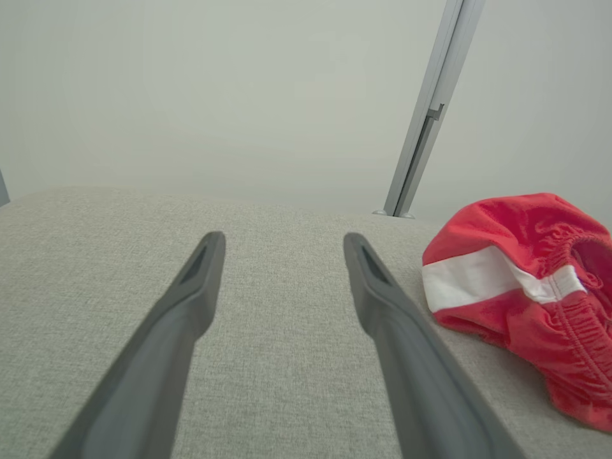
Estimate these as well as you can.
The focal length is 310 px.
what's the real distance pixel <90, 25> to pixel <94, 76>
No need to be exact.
10 centimetres
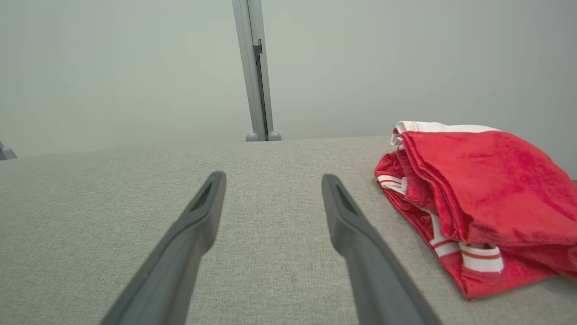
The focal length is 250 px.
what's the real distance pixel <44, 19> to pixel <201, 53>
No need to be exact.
44 centimetres
